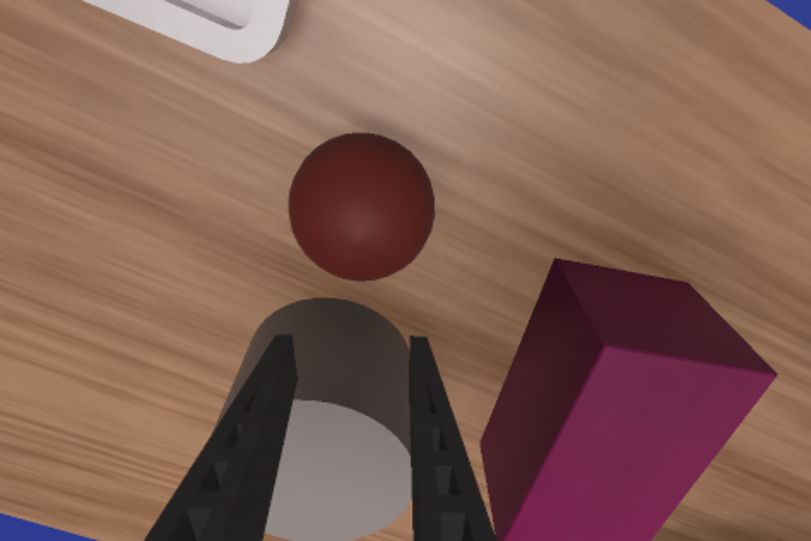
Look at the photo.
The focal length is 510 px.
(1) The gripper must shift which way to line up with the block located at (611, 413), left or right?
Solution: Right for the block located at (611, 413).
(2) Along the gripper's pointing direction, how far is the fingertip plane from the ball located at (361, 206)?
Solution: Around 1.5 cm forward.
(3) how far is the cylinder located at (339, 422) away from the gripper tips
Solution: Close to 2.3 cm.
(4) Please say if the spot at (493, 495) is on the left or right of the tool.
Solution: From what I can see, right.
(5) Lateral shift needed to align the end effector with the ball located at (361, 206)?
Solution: Something like 0.2 cm to the right.
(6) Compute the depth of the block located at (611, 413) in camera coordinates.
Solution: Roughly 13.8 cm from the viewpoint.
